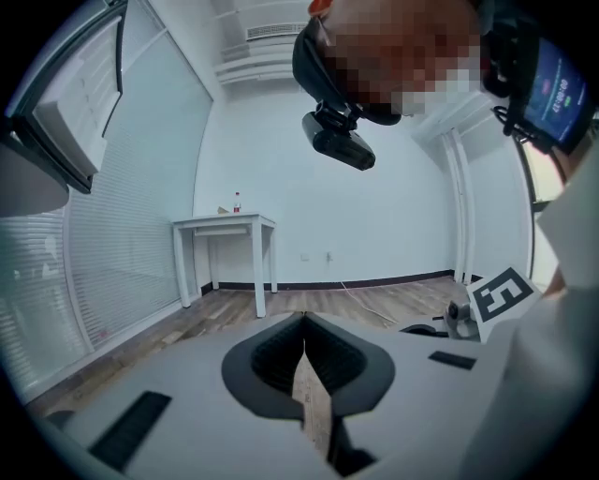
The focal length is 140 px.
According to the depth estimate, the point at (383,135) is 1.4 metres from the camera.
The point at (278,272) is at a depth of 1.5 metres.
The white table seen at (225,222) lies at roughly 0.9 metres from the camera.
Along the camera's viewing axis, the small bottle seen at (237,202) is 1.1 metres out.
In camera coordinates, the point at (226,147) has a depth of 1.4 metres.
